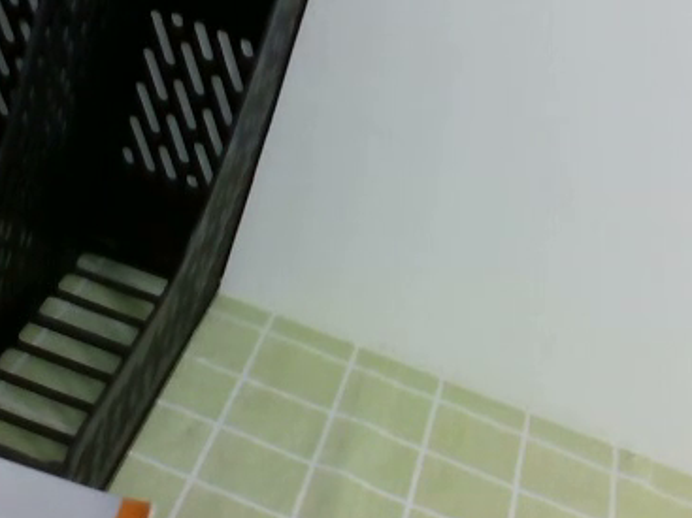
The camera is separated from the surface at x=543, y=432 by 0.587 m.
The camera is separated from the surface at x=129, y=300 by 0.568 m.
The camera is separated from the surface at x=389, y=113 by 0.527 m.
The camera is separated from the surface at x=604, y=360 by 0.574 m.
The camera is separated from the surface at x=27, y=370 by 0.509 m.
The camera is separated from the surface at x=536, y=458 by 0.568 m.
